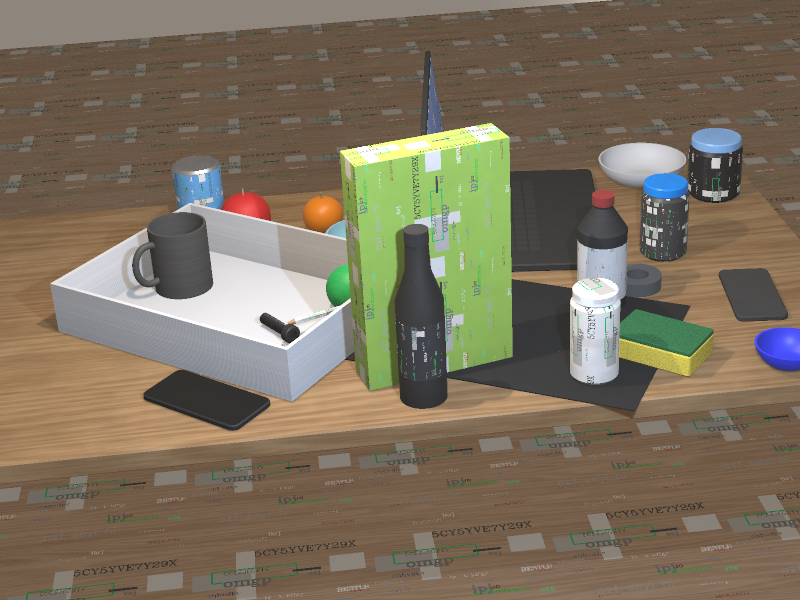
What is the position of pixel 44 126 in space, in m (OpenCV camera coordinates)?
(-1.340, -0.654, 5.408)

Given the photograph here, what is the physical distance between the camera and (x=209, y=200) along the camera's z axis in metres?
2.23

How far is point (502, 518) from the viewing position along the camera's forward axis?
3103 millimetres

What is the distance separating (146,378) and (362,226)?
38.1 cm

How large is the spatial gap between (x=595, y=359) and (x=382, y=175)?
35.4cm

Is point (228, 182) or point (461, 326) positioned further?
point (228, 182)

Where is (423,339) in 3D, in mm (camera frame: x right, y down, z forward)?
(28, 48, 1728)

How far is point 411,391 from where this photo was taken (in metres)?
1.77

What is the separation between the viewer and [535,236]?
2.16 metres

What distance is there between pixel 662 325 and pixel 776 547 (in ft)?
4.23

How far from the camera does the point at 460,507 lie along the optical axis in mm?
3146

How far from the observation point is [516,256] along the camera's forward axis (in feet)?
6.91

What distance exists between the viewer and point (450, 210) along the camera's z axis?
68.60 inches

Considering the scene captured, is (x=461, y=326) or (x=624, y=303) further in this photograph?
(x=624, y=303)

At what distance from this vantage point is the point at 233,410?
177.7 centimetres

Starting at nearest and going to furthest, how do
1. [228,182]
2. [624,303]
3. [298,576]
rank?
[624,303], [298,576], [228,182]

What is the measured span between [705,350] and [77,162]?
11.884 feet
